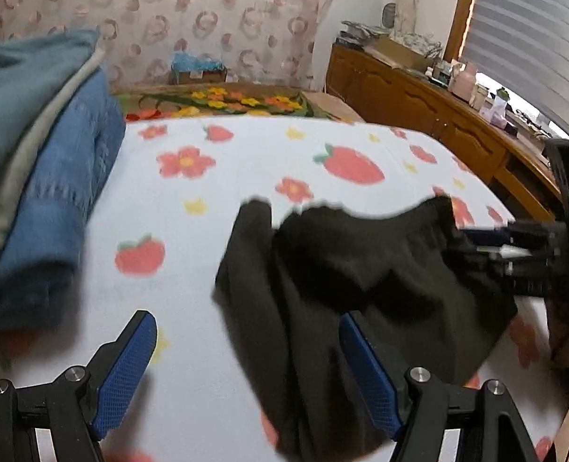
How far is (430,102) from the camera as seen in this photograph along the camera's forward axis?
49.68 inches

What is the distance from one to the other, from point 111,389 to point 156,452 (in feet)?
0.20

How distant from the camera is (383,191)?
283 millimetres

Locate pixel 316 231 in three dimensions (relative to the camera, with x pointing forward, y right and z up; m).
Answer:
(0.139, 0.016, 0.000)

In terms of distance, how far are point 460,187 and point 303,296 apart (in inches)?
13.06

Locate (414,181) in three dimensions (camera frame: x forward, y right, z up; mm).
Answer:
(320, 158, 60)

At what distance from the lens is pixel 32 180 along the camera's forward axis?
95mm

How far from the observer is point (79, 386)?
56 millimetres

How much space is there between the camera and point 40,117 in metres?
0.10

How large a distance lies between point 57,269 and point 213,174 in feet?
0.55

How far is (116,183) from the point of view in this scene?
211mm

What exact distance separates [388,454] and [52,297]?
193 mm

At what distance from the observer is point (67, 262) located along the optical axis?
0.10 m

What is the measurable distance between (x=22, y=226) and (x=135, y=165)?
0.528ft

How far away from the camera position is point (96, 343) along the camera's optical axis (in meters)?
0.12

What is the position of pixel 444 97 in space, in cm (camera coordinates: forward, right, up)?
(118.1, 81.8, 66.7)

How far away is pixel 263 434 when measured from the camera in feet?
0.36

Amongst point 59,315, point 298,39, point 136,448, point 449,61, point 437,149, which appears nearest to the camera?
point 136,448

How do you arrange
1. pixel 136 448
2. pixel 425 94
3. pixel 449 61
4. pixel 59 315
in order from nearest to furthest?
pixel 136 448 → pixel 59 315 → pixel 425 94 → pixel 449 61

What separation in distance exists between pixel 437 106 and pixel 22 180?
5.189ft

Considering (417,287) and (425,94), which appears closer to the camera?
(417,287)

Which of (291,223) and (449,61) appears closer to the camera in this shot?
(291,223)

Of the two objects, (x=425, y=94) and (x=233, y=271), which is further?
(x=425, y=94)
